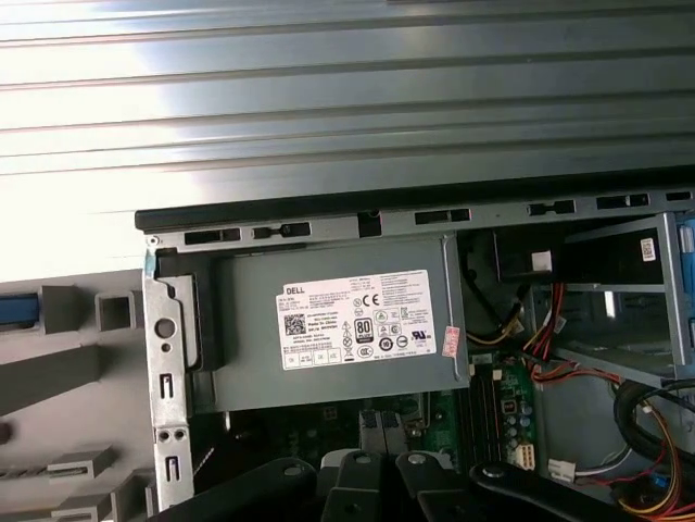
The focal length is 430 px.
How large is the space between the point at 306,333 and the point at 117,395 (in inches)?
9.45

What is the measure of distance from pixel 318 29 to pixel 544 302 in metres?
0.310

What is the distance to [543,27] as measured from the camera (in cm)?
38.6

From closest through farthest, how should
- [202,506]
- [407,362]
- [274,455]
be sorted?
1. [202,506]
2. [407,362]
3. [274,455]

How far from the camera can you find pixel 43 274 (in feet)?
1.212

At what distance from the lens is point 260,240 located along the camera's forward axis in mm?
207

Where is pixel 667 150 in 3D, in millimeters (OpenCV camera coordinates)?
(290, -105, 384)

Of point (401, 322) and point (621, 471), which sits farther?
point (621, 471)

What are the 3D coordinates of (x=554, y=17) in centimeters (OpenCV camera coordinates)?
(18.9, -22.6, 38.7)

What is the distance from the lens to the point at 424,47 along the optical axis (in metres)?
0.383

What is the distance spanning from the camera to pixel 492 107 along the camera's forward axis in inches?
15.05

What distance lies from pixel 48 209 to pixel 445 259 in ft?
1.149

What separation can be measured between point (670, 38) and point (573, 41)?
89mm

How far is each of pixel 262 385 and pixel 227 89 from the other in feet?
0.912

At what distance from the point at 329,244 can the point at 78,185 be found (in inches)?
11.11

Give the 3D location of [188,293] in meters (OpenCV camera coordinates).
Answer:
(-0.075, 0.013, 0.202)

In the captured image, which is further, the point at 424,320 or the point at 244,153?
the point at 244,153

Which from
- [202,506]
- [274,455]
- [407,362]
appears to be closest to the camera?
[202,506]

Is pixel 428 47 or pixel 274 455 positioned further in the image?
pixel 428 47

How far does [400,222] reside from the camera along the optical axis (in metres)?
0.210

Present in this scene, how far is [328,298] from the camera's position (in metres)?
0.216

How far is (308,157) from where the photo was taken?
0.377 m

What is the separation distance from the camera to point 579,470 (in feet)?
1.183
